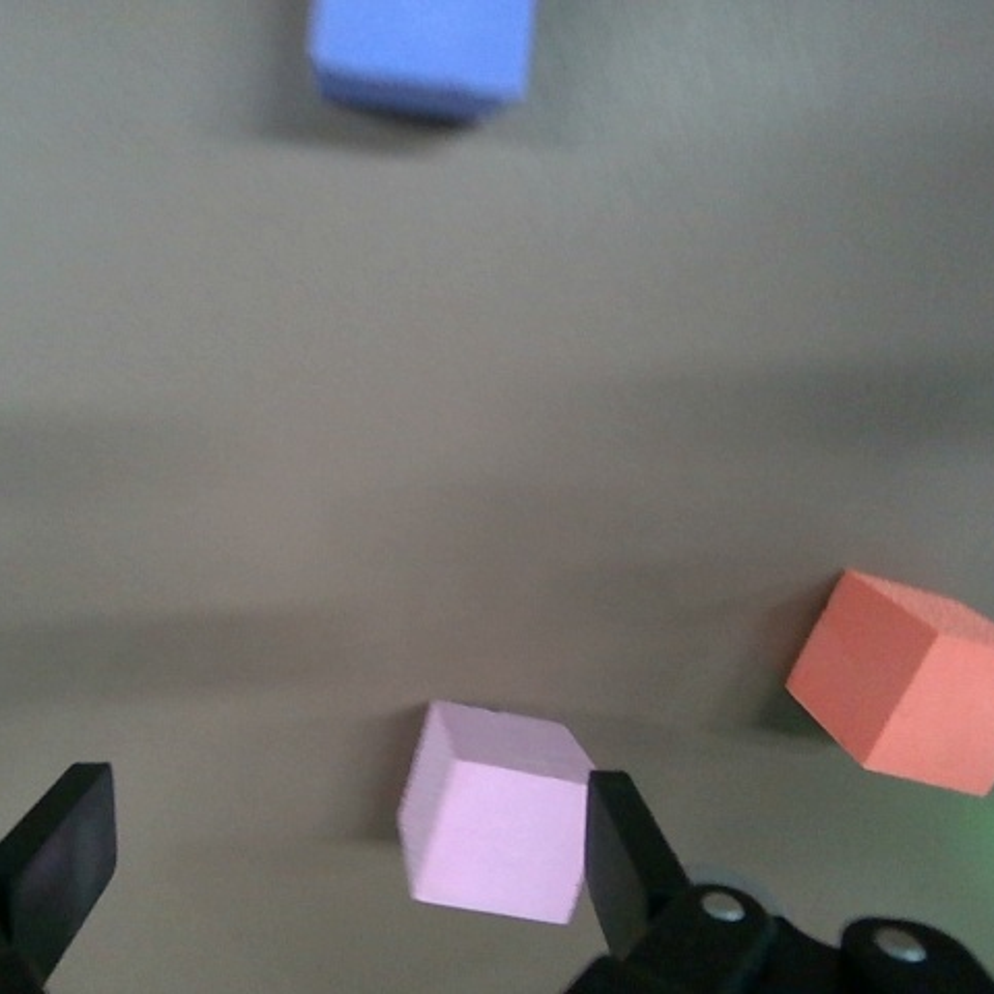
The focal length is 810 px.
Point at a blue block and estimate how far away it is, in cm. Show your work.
Position in the image: (448, 61)
Edge pixels: (313, 61), (529, 61)
Size in the image = 529 - 313 = 216 px
Physical size ≈ 6.0 cm
Distance = focal length · physical size / size in the image = 810 · 6.0 / 216 = 22.5 cm
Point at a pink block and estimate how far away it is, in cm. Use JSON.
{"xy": [500, 781], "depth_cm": 28.9}
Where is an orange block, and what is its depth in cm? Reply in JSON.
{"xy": [922, 688], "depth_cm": 29.8}
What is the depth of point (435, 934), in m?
0.393
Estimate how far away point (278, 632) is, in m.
0.333
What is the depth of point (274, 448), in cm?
30.9
